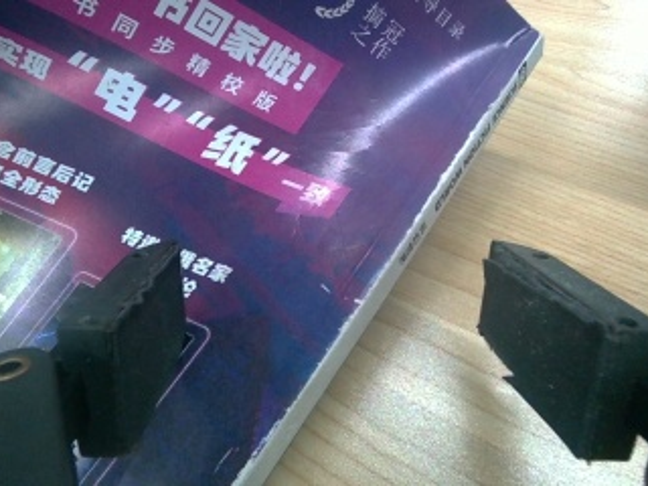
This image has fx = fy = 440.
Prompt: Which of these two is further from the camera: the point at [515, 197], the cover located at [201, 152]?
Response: point at [515, 197]

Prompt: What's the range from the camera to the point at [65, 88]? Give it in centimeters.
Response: 9.7

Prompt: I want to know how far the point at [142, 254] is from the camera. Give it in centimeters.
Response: 8.1

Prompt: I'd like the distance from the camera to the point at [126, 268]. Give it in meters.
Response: 0.076

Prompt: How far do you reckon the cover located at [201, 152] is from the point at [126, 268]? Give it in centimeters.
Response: 3.6

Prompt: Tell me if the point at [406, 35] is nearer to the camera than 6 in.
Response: Yes

